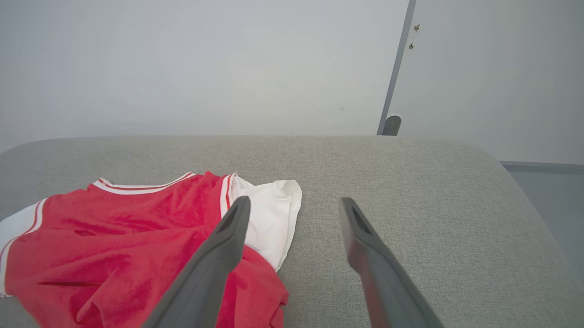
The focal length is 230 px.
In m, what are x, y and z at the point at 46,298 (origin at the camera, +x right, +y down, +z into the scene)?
(-0.233, 0.128, 0.199)

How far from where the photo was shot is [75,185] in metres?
0.365

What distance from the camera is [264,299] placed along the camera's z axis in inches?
7.45

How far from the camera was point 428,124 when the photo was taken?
67.4 centimetres

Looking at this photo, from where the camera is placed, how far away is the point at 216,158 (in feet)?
1.290

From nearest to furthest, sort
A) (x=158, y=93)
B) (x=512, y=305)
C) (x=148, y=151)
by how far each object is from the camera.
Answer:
(x=512, y=305)
(x=148, y=151)
(x=158, y=93)

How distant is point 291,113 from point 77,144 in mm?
489

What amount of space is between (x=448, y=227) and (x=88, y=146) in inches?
26.09

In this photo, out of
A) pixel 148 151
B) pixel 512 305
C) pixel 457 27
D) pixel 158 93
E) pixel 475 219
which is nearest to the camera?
pixel 512 305

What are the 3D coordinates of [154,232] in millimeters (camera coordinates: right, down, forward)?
(-157, 79, 257)

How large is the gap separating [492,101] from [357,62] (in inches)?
16.89

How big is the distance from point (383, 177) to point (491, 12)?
0.466 meters

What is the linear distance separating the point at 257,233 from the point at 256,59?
1.293 ft

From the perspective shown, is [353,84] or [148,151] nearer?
[148,151]

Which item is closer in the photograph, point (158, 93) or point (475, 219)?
point (475, 219)

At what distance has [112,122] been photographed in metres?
0.653

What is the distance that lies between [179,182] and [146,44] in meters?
0.368

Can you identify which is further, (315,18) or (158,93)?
(158,93)

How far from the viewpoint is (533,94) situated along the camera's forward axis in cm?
57.9

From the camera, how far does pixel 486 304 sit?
22.6 cm

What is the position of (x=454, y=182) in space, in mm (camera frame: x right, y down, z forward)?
(250, 28, 342)

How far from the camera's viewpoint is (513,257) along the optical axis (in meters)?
0.260

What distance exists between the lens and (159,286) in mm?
199
